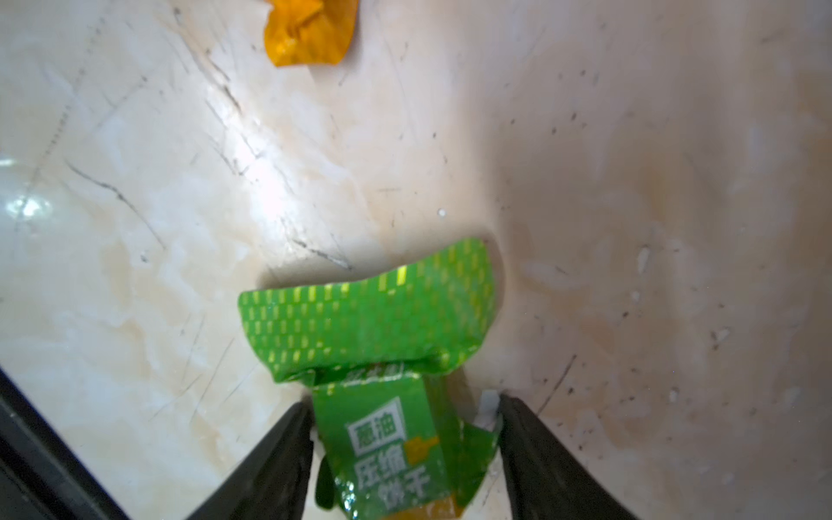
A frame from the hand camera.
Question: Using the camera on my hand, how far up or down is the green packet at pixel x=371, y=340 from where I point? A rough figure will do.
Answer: Roughly 35 mm up.

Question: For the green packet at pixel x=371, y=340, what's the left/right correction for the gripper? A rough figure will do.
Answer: 10 mm to the left, approximately.

